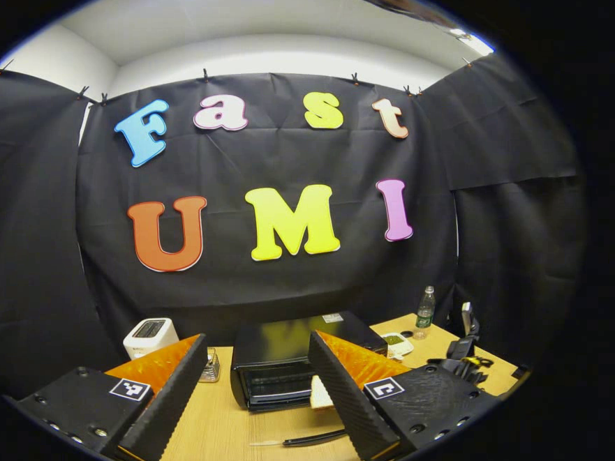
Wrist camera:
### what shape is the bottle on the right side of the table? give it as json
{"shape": "cylindrical"}

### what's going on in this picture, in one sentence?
a gripper with two jaws is held over a wooden table with several objects on it, in front of black curtains decorated with big colorful letters.

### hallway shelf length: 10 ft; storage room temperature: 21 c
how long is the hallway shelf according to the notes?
10 ft

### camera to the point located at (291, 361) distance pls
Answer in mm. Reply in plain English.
From where the picture was taken, the point located at (291, 361) is about 355 mm away.

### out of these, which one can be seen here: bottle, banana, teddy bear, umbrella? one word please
bottle

